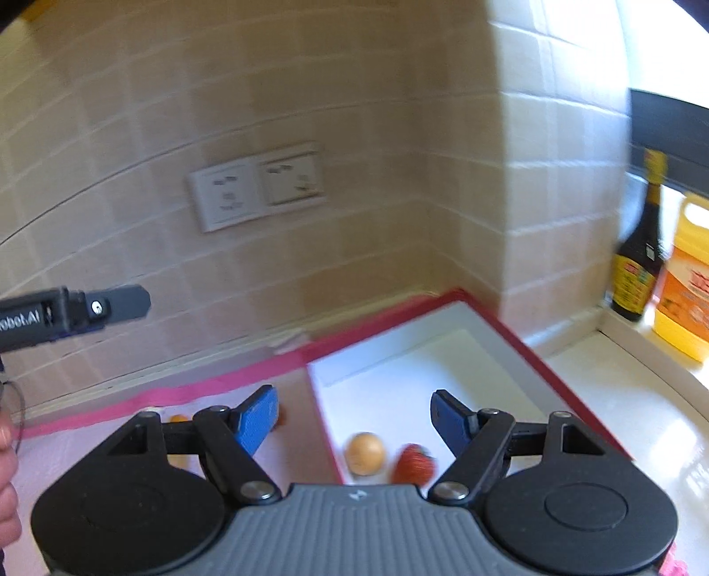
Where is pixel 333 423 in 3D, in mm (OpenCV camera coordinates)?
(-30, 127, 361)

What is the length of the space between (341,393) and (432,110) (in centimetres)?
38.0

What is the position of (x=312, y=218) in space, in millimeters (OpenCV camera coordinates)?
(-65, -130, 436)

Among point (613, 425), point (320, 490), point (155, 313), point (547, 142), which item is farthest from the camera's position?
point (155, 313)

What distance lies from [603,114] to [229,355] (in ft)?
2.107

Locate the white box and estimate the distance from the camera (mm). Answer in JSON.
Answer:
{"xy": [443, 355], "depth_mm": 410}

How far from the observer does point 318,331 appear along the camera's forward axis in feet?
1.665

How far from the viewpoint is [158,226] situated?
365 mm

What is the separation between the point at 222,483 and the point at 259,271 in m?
0.415

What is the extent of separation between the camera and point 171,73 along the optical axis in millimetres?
275

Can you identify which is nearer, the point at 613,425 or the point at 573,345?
the point at 613,425

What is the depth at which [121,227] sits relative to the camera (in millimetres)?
343

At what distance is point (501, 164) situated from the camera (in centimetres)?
28.7

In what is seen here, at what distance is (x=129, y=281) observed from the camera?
38.2cm

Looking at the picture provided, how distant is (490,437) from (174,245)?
1.432 ft

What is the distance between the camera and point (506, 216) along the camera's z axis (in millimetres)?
311

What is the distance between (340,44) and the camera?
1.068ft

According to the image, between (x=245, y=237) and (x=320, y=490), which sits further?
(x=245, y=237)
